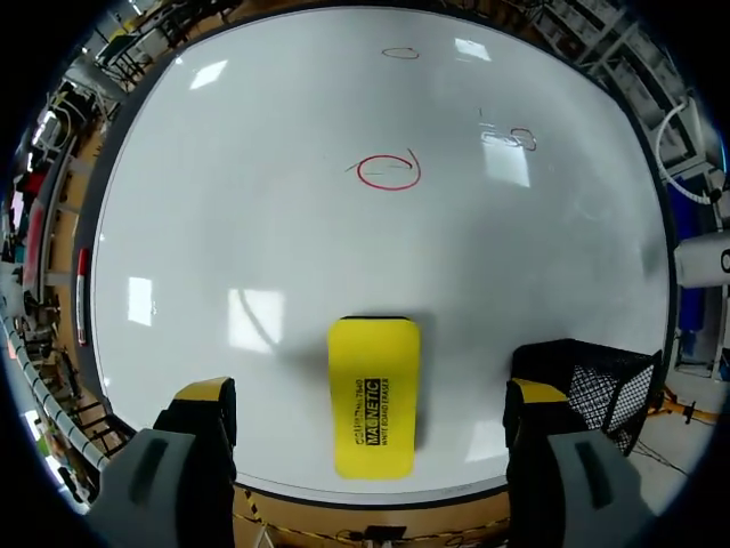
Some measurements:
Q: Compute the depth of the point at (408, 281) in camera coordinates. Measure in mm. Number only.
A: 151
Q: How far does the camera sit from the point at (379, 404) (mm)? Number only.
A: 121
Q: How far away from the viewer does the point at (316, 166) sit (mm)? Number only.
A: 155
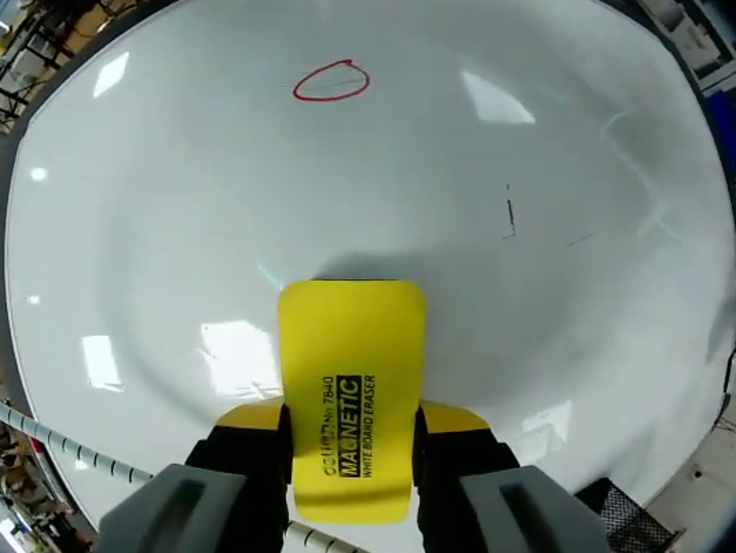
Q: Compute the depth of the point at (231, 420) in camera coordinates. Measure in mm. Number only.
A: 75
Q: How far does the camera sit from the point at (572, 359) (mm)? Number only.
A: 121
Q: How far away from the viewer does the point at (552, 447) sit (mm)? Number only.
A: 121
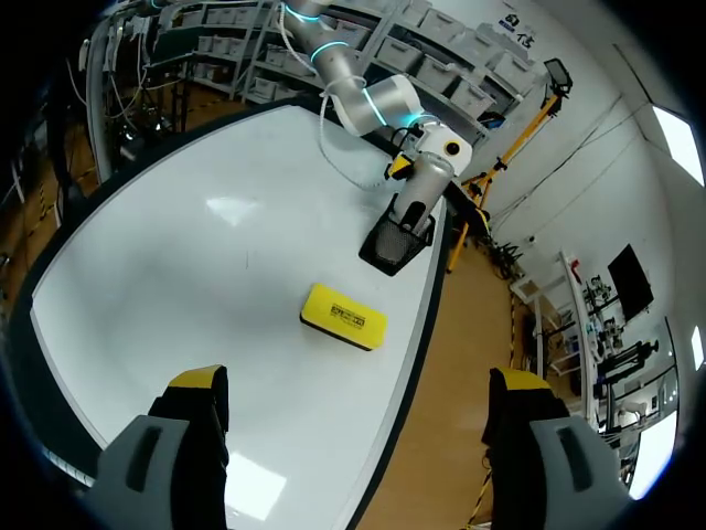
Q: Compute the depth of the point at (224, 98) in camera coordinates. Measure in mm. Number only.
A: 1821
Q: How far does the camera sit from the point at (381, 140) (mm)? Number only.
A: 676
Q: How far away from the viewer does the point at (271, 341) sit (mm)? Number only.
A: 255
